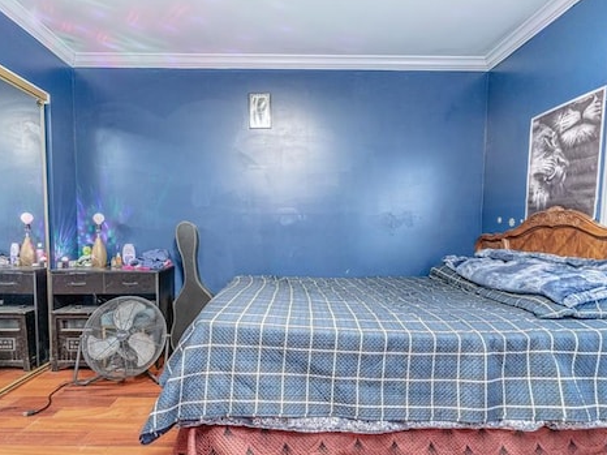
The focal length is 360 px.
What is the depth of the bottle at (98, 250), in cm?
311.3
